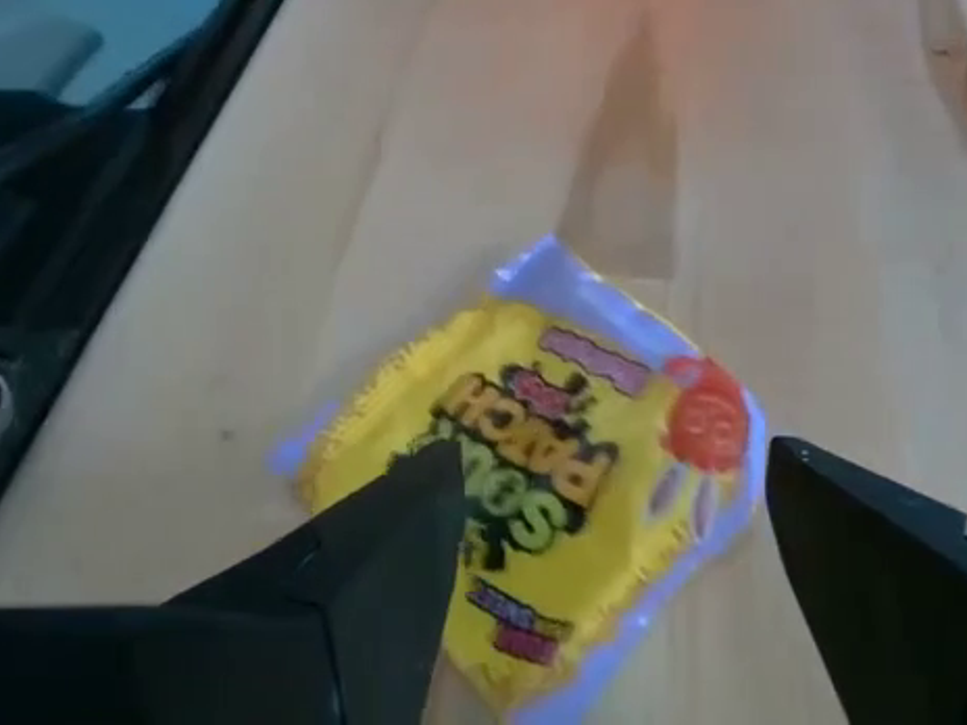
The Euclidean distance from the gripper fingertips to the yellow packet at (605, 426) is sixteen millimetres.
